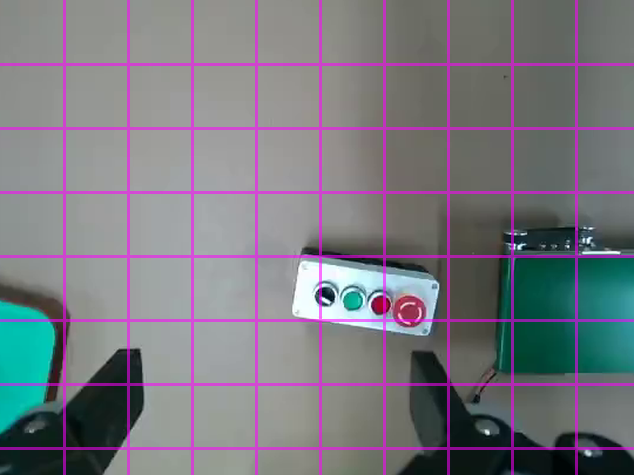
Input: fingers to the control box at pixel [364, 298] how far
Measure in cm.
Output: 39.6 cm
